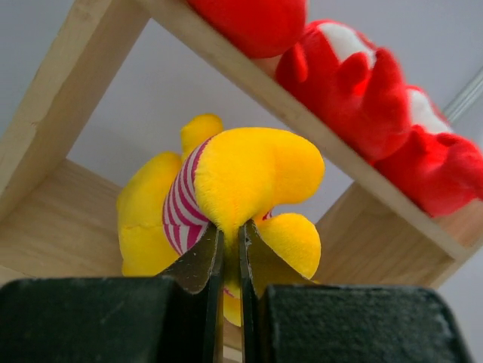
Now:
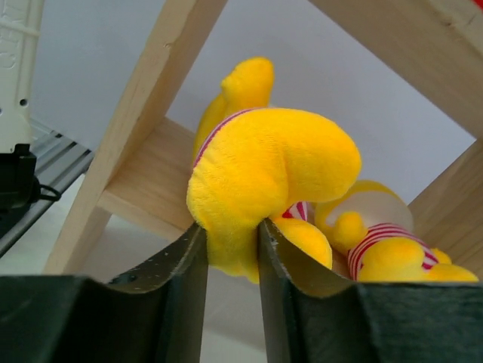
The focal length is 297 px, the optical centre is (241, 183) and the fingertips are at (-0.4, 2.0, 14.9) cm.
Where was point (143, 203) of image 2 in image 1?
[18, 262]
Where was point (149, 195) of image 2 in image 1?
[26, 253]
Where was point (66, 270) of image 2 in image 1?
out of view
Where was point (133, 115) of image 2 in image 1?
[1, 184]
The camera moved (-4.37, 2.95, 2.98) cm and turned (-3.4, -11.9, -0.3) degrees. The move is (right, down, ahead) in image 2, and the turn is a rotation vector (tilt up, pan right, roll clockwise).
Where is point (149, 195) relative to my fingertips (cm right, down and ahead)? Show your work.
Same point in image 1: (26, 253)
Lens distortion: small
Corrected for the turn = (26, 253) rotated by (3.4, 11.9, 0.3) degrees = (110, 227)
Shift in x = 110 - 149 = -39 px
Pixels from centre = 110 - 241 = -131 px
Depth = (focal length × move right - pixels from centre × move ahead) / shift = (297 × (-4.37) - (-131) × 2.98) / (-39) = (-1297.89 - (-390.38)) / (-39) = -907.51 / (-39) = 23.3 cm
Right of the camera = (x - centre x) × depth / focal length = (149 - 241) × 23.3 / 297 = -7.2 cm
Down from the camera = (y - centre y) × depth / focal length = (195 - 183) × 23.3 / 297 = 0.9 cm
Offset = (right, down, depth) - fingertips = (-7.2, 0.9, 23.3) - (-0.4, 2.0, 14.9) = (-6.8, -1.1, 8.4) cm
Between the fingers? no
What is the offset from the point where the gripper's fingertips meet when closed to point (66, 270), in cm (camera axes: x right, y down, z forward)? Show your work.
Same point in image 1: out of view, so can't triangulate
Depth by eye ≈ 25.0 cm
Right of the camera ≈ -14.9 cm
Down from the camera ≈ 7.4 cm
Offset = (right, down, depth) - fingertips = (-14.9, 7.4, 25.0) - (-0.4, 2.0, 14.9) = (-14.5, 5.4, 10.1) cm
Between the fingers? no
